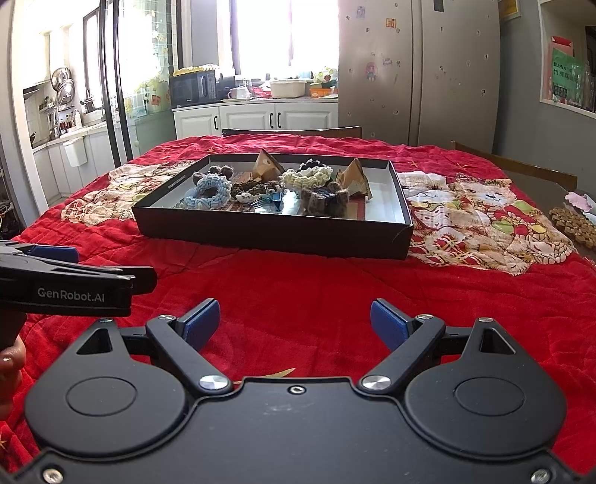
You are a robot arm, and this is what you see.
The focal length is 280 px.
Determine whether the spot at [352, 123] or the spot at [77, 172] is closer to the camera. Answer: the spot at [352, 123]
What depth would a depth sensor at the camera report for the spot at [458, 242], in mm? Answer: 278mm
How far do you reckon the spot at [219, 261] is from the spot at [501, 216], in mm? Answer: 394mm
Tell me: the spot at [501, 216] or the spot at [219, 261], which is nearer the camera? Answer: the spot at [219, 261]
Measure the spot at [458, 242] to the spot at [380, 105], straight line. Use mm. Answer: 1266mm
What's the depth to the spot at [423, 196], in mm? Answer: 391mm
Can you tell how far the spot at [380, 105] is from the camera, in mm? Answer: 1306mm
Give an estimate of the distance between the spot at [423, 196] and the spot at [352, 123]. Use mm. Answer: 1146mm
